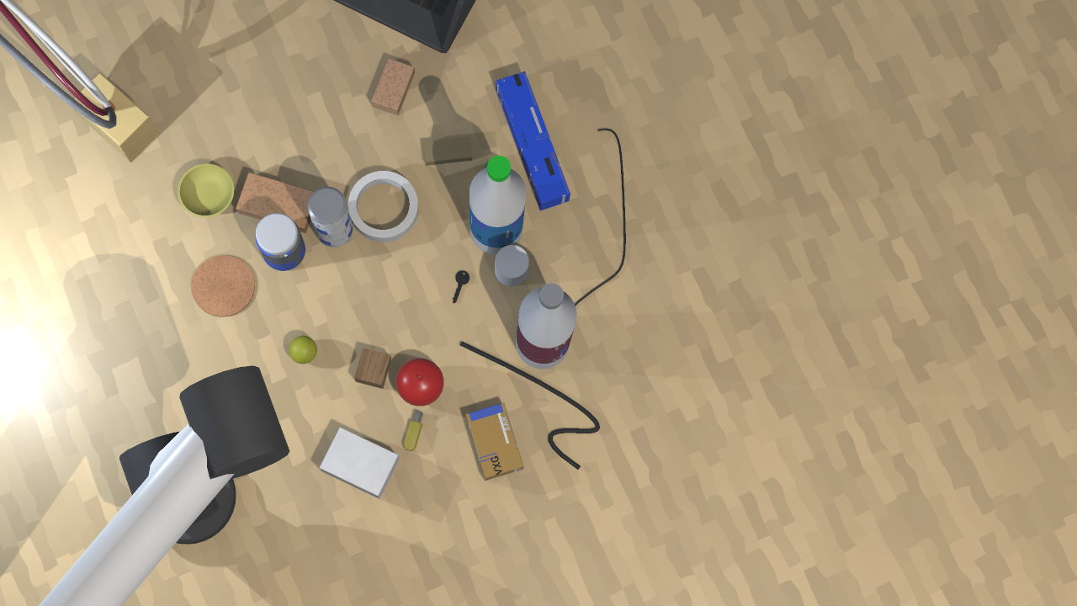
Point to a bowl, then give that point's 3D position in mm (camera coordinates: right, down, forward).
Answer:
[205, 190], at (-478, -161, 2468)

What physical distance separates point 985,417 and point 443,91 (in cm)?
91.2

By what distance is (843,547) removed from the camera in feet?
7.85

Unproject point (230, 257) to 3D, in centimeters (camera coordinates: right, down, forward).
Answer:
(-43.8, -6.5, 244.7)

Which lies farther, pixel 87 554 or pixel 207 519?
pixel 207 519

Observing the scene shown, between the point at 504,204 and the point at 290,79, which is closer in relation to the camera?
the point at 504,204

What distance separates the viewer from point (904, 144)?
252.7 centimetres

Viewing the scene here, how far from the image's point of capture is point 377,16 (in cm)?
252.8

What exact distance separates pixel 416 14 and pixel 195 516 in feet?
2.89

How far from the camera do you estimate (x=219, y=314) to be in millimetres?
2428

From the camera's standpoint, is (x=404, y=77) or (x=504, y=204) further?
(x=404, y=77)

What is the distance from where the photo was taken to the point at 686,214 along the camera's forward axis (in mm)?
2491

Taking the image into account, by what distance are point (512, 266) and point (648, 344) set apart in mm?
224

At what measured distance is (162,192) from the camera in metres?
2.47

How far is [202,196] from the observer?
8.089ft

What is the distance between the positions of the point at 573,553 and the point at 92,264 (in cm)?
79.3

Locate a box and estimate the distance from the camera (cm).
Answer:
(393, 87), 249.0 cm

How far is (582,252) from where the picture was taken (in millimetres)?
2472

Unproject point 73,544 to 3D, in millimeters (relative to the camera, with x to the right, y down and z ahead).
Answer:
(-637, 330, 2354)
